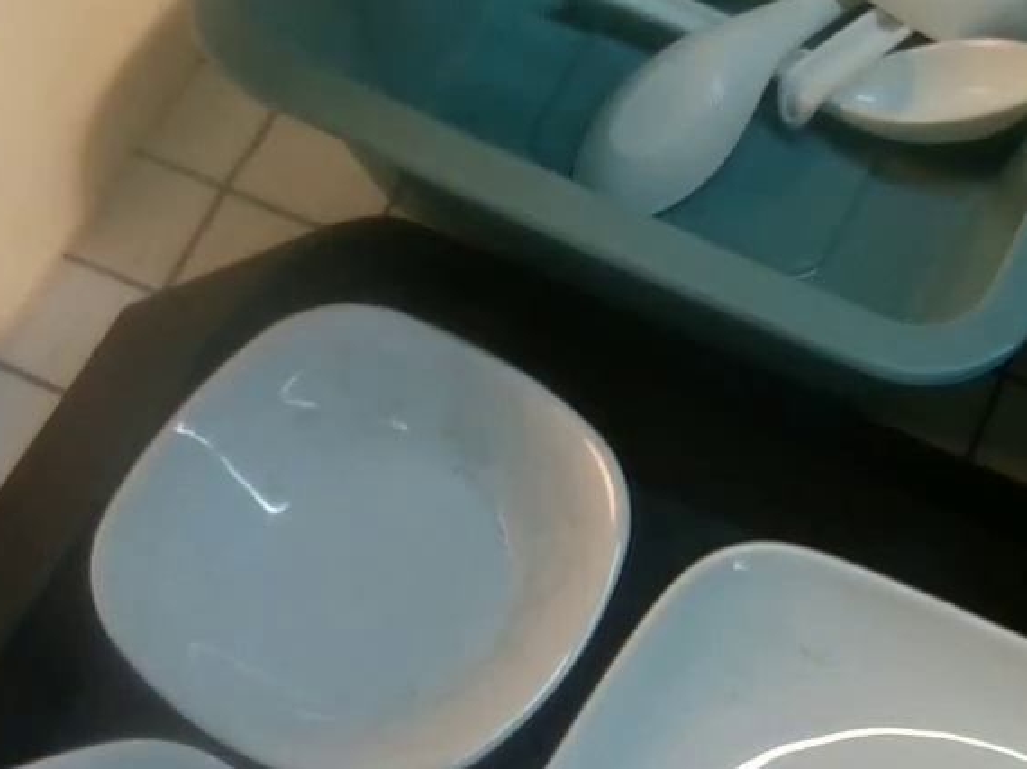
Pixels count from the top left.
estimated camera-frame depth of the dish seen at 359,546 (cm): 44.8
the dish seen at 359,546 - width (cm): 12.4
